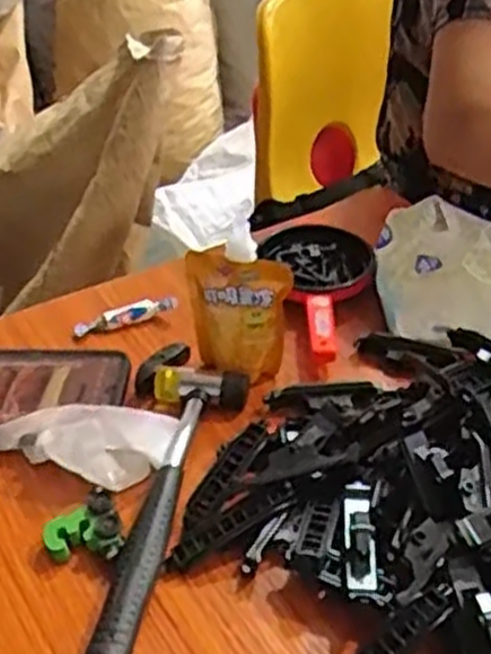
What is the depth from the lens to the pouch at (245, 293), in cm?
58.8
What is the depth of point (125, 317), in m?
0.642
